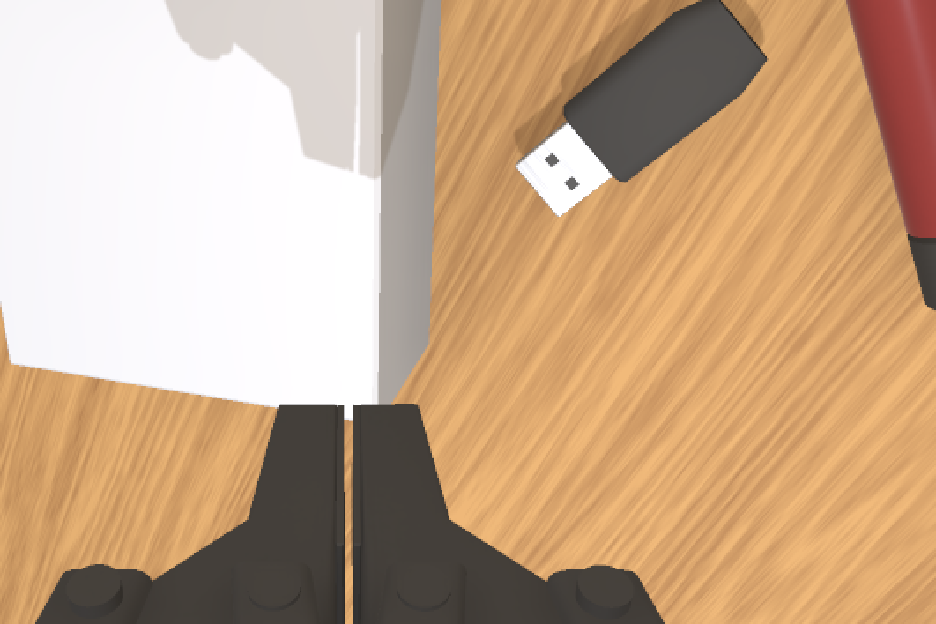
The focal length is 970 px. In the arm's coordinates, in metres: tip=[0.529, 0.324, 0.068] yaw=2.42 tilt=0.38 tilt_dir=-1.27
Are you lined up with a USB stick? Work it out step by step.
USB stick: at (644, 103)
Where the gripper would land: (491, 251)
Gap right in the picture ≈ 0.024 m
Gap up in the picture ≈ 0.030 m
Picture right, in the arm's axes = (cos(yaw), sin(yaw)) = (cos(2.42), sin(2.42)) = (-0.751, 0.661)
Picture up, in the arm's axes = (-sin(yaw), cos(yaw)) = (-0.661, -0.751)
Move = gap right × picture right + gap up × picture up = 0.024 × (-0.751, 0.661) + 0.030 × (-0.661, -0.751) = (-0.038, -0.007) m
Target = tip + move = (0.529, 0.324) + (-0.038, -0.007) = (0.491, 0.317) m
Length of the move = √((-0.038)² + (-0.007)²) = 0.039 m
Lined up (within 0.02 m)? 0.039 ≥ 0.02, so no
